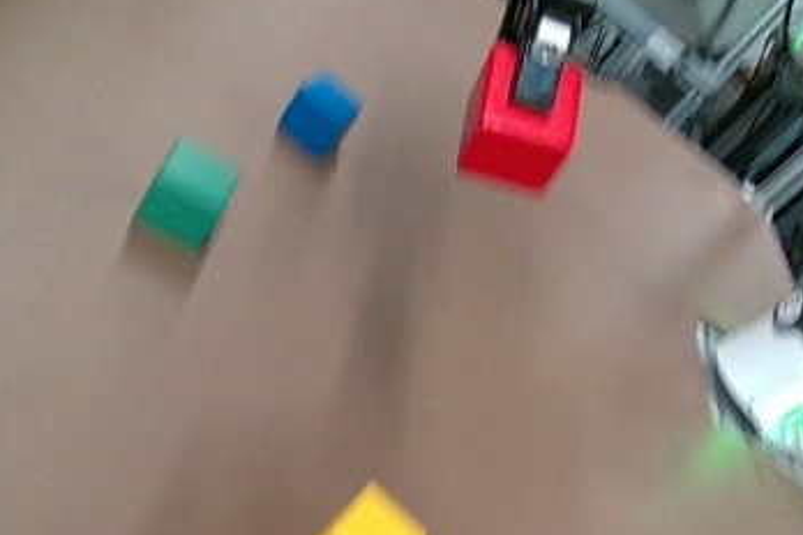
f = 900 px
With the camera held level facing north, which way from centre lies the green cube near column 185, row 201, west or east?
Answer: west
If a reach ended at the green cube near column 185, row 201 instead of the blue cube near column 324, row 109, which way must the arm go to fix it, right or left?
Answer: right
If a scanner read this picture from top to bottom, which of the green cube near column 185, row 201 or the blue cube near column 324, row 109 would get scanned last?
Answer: the green cube
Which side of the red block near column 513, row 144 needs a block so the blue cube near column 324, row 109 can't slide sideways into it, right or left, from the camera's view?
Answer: left
